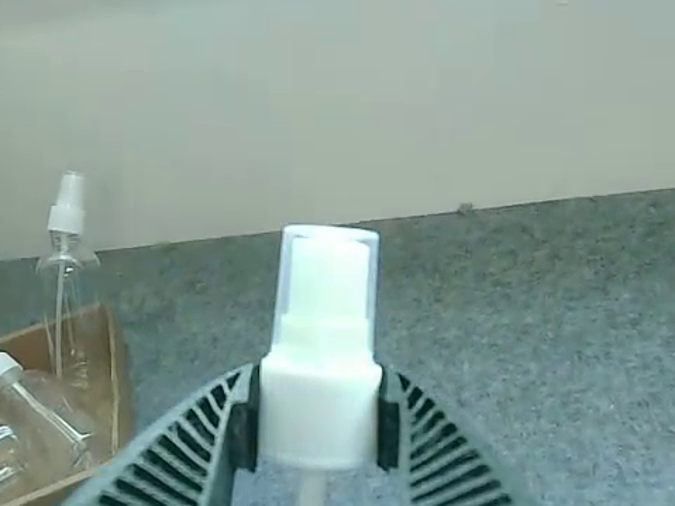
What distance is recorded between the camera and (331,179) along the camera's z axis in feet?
1.66

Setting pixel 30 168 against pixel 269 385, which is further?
pixel 30 168

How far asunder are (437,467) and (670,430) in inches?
11.58

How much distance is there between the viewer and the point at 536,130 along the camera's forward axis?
46.5 centimetres

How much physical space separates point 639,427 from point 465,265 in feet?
0.53

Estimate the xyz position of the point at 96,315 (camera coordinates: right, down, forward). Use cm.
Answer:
(-17.1, 4.4, 44.8)

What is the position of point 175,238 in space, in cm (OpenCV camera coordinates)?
(-14.3, -1.2, 55.9)

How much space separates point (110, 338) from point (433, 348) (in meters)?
0.21

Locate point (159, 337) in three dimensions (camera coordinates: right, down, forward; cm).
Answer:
(-13.2, 6.3, 47.0)

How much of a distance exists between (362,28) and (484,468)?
379mm

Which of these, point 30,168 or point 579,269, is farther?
point 30,168

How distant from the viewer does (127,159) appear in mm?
510

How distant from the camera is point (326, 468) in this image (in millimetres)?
117

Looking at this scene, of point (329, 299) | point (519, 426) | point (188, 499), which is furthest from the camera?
point (519, 426)

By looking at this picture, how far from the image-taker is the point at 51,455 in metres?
0.40

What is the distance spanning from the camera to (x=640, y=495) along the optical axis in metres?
0.31

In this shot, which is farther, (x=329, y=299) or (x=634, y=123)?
(x=634, y=123)

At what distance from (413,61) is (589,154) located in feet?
0.49

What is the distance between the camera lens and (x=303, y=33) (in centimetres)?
43.2

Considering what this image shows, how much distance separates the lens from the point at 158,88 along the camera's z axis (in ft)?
1.53

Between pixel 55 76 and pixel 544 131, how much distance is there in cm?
35.9

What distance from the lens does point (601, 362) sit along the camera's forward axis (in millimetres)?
377

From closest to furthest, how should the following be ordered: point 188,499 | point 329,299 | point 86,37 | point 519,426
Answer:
1. point 188,499
2. point 329,299
3. point 519,426
4. point 86,37
